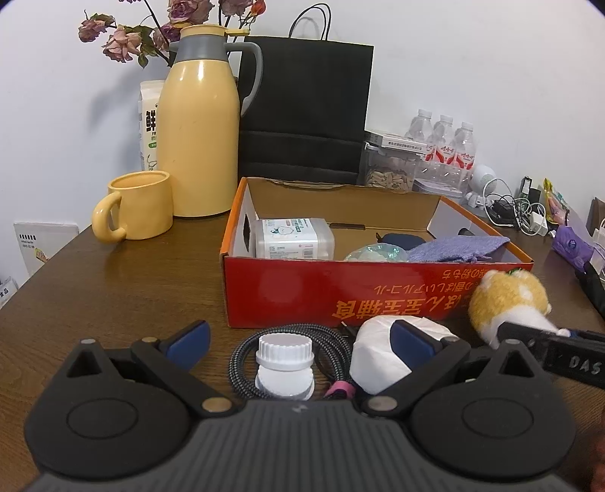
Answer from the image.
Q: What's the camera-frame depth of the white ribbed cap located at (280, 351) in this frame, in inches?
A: 6.9 inches
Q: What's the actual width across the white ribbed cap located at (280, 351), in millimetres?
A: 37 millimetres
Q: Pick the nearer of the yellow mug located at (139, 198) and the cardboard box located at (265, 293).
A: the cardboard box
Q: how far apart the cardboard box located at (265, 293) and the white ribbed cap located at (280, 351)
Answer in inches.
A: 1.9 inches
